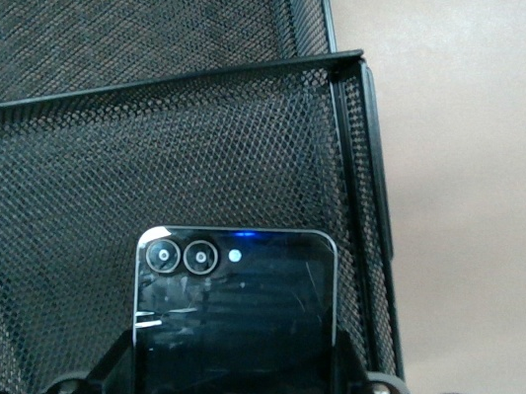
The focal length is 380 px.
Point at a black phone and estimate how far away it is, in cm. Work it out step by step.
Location: (234, 329)
Edges: (133, 334), (334, 335)
Span in the image = √((334 − 133)² + (335 − 334)²) = 201 px
Actual span ≈ 7.2 cm
Distance from the camera = focal length × actual span ÷ span in the image = 380 × 7.2 ÷ 201 = 13.6 cm
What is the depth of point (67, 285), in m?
0.285
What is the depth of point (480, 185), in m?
0.315
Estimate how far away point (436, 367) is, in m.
0.337
